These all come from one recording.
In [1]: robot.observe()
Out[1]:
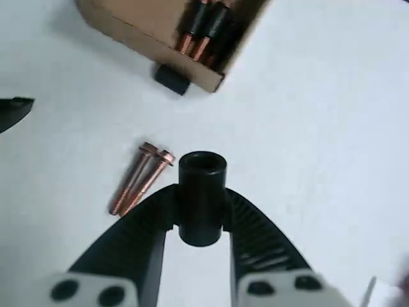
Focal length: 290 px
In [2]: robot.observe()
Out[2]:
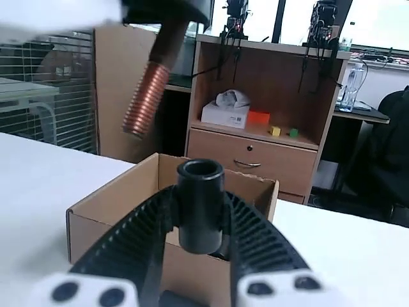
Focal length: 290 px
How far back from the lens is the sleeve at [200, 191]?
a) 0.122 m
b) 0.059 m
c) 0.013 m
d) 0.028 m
a) 0.122 m
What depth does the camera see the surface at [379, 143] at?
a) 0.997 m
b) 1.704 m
b) 1.704 m
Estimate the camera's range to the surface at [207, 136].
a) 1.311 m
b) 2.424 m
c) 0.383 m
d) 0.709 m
a) 1.311 m
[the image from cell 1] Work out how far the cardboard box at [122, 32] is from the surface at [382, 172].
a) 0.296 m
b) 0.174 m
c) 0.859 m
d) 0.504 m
a) 0.296 m
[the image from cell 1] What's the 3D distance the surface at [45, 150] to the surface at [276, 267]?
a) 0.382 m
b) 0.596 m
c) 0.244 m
c) 0.244 m
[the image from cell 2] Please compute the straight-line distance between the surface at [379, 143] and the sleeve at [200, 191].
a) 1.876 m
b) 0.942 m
a) 1.876 m
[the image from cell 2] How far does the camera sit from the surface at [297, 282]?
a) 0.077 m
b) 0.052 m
a) 0.077 m
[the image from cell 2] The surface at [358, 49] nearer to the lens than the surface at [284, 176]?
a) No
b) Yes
a) No
